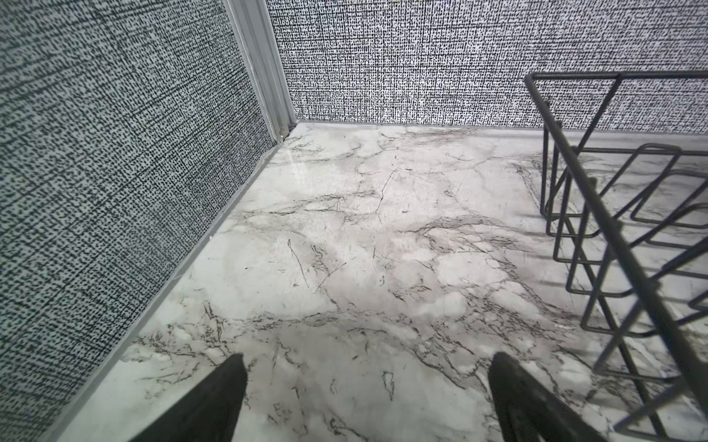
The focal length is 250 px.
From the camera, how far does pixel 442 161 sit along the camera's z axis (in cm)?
32.0

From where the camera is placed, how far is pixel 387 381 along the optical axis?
167mm

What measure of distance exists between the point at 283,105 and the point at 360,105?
137 mm

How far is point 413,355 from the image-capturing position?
0.579 feet

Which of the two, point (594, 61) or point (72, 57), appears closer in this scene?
point (72, 57)

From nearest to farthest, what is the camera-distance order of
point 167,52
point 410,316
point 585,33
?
point 410,316, point 167,52, point 585,33

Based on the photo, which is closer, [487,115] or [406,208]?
[406,208]

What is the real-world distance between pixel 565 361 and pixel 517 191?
0.17 meters

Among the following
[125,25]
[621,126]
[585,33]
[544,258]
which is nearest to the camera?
[544,258]

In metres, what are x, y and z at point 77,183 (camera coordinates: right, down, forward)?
(-0.249, -0.034, 0.216)

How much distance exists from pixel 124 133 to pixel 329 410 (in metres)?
0.30

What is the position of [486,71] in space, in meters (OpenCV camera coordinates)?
(0.184, -0.212, 0.363)

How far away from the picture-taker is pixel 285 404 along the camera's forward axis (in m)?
0.16

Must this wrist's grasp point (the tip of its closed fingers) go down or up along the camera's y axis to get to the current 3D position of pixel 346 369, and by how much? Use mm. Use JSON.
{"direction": "down", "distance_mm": 45}

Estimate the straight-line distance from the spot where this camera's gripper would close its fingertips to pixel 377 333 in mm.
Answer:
97

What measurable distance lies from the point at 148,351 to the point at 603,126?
1.942ft

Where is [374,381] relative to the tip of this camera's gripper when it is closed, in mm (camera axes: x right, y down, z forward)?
(8, 49, 72)

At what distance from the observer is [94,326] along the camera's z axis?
0.23 meters

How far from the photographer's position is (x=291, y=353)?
0.18 metres

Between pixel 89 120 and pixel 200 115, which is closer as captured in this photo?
pixel 89 120

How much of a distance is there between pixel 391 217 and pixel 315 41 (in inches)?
12.34

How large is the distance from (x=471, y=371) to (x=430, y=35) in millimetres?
409

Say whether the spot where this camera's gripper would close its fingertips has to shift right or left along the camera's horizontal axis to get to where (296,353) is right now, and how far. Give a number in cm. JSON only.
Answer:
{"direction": "left", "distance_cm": 4.8}

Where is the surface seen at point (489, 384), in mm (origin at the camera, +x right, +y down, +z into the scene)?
(39, 46, 75)

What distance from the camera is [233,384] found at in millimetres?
86

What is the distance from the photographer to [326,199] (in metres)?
0.29

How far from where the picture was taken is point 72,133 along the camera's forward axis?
21.1 centimetres
